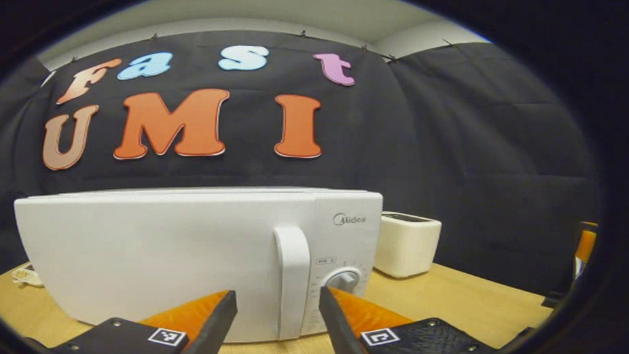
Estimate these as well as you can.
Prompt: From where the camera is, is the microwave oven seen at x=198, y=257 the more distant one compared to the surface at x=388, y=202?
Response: no

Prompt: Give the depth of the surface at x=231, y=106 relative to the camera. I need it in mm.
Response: 628 mm

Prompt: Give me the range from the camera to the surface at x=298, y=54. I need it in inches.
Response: 27.7 in

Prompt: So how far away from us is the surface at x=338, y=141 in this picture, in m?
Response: 0.617 m

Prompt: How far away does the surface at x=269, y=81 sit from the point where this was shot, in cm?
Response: 65.9 cm

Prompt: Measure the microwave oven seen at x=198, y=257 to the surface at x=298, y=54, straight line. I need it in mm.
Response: 831 mm

